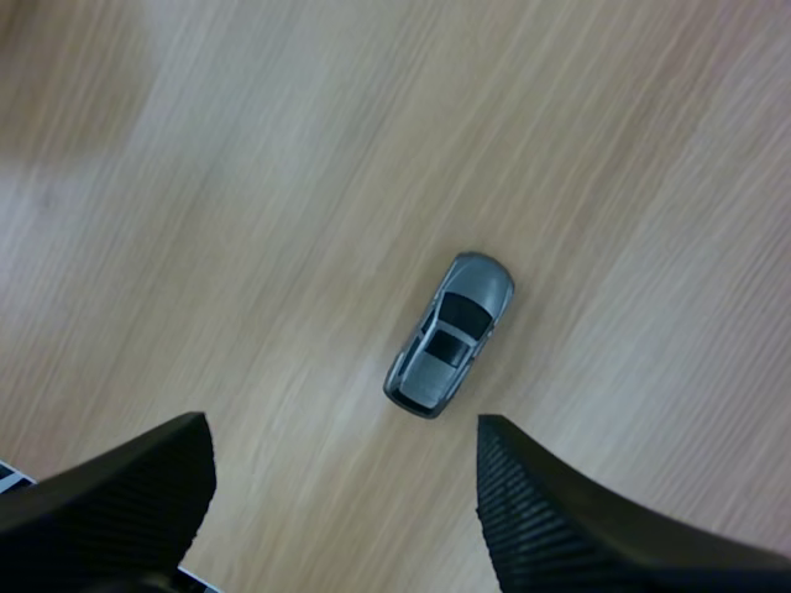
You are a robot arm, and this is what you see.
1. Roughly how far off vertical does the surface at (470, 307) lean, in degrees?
69°
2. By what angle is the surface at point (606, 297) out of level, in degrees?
0°
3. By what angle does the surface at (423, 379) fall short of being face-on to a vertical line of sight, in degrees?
6°
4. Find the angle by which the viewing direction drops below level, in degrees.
82°
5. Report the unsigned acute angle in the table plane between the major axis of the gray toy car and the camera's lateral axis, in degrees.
60°
